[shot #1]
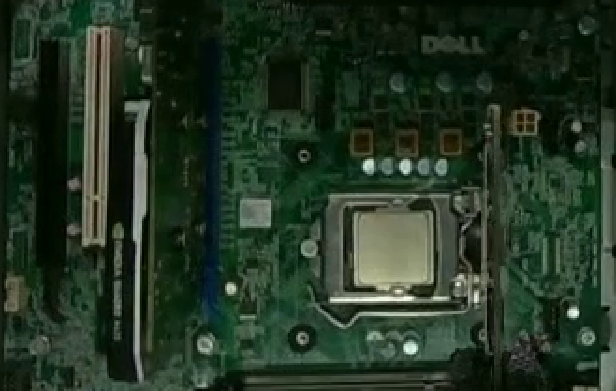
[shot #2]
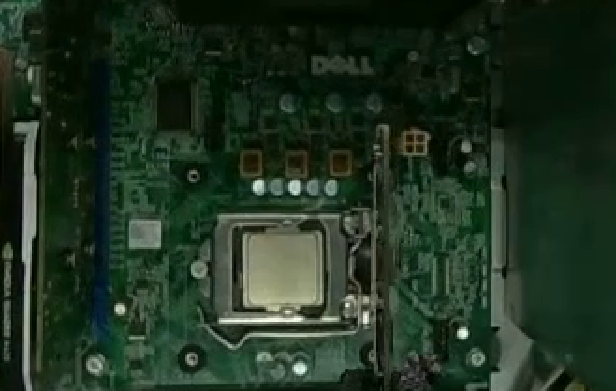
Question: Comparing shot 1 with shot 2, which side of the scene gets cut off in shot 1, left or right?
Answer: Right

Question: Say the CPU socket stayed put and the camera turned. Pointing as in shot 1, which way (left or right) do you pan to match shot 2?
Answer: Right

